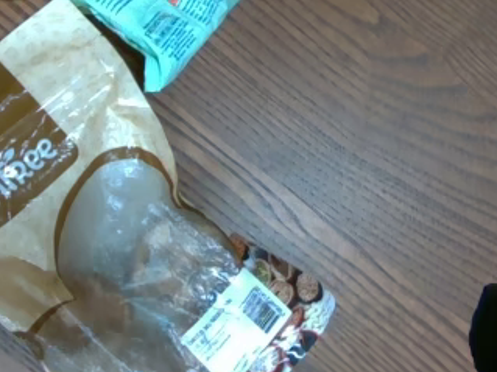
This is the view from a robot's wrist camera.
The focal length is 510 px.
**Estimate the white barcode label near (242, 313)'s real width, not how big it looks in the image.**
4.9 cm

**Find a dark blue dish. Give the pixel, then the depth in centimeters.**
dark blue dish not visible

